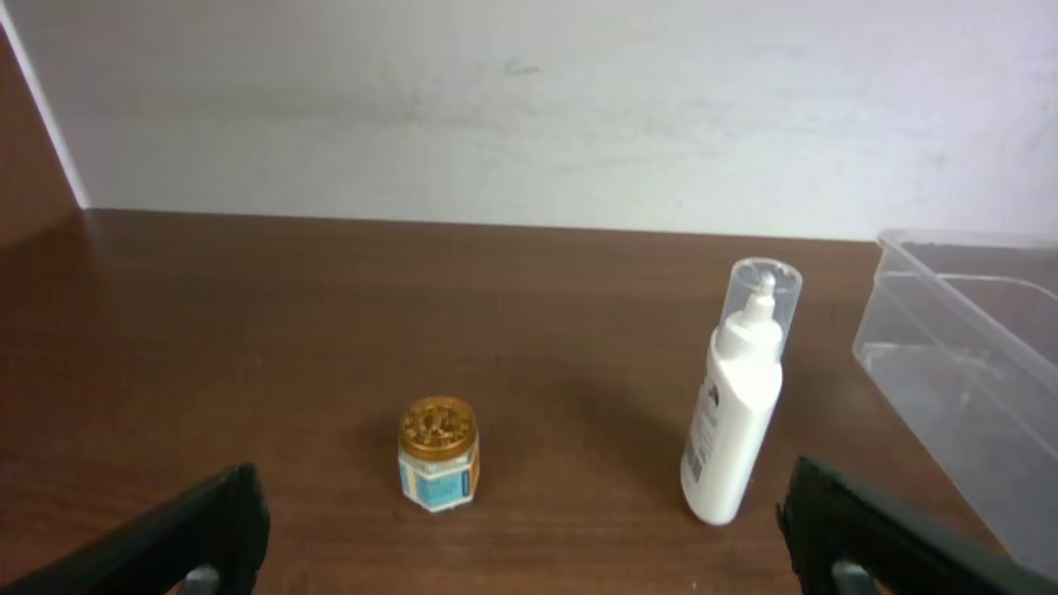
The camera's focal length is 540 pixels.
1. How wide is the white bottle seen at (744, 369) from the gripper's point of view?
1.3 in, roughly.
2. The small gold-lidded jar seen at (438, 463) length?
I'd say 2.4 in.
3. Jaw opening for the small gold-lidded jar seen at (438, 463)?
Just about 1.5 in.
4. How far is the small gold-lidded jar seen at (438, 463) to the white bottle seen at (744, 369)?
roughly 6.0 in
